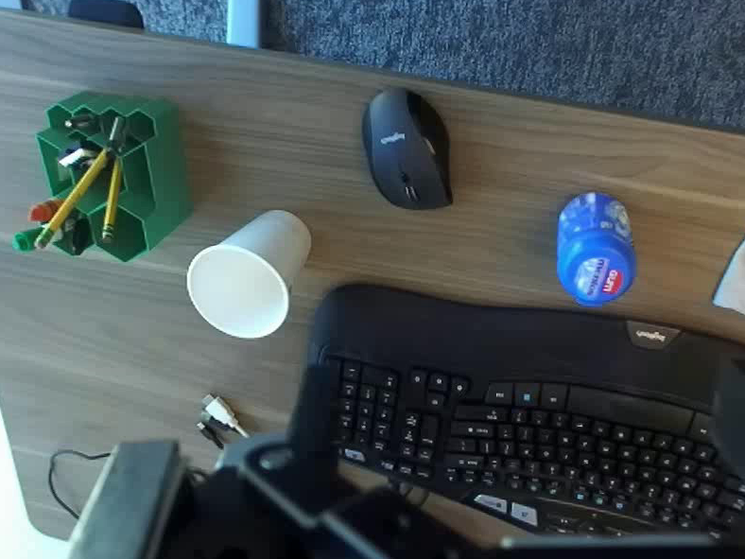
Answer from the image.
**Question:** How broad is the white paper cup?
**Answer:** 11.2cm

**Question:** Set the gripper width for the black mouse: how wide is it?
**Answer:** 6.9cm

**Question:** Distance from the black keyboard located at (x=462, y=328) to the green pen holder located at (x=164, y=177)?
**Answer:** 29.8cm

**Question:** Hey, how wide's the blue gum bottle?
**Answer:** 5.5cm

**Question:** I want to know how far the white paper cup located at (x=278, y=244) is from the blue gum bottle located at (x=595, y=250).
**Answer:** 25.7cm

**Question:** How far is the green pen holder from where the picture was taken?
**Answer:** 61.0cm

**Question:** In this picture, how far from the camera is the black mouse?
**Answer:** 54.9cm

**Question:** Camera distance of the white paper cup?
**Answer:** 58.0cm

